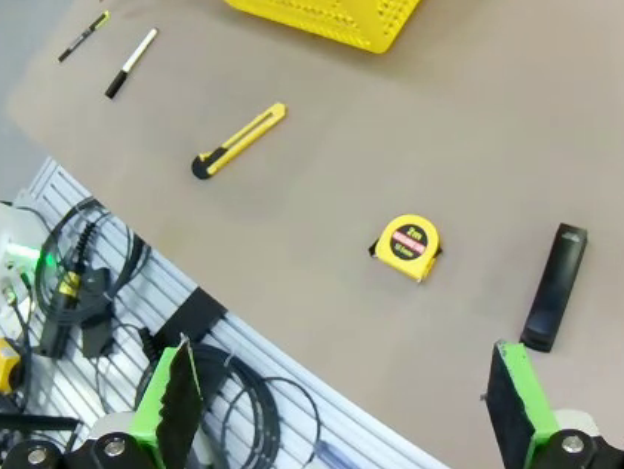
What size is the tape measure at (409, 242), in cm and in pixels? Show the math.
Real size ≈ 5.9 cm
Edges: (386, 229), (435, 258)
Size in pixels = √((435 − 386)² + (258 − 229)²) = 57 px
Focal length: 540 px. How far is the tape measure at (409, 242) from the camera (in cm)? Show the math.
Distance from the camera = focal length × real size ÷ size in pixels = 540 × 5.9 ÷ 57 = 55.9 cm
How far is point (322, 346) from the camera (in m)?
0.548
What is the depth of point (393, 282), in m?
0.549
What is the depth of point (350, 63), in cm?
67.2
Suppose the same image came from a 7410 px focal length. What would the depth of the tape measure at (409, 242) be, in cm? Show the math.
Distance from the camera = focal length × real size ÷ size in pixels = 7410 × 5.9 ÷ 57 = 767.0 cm
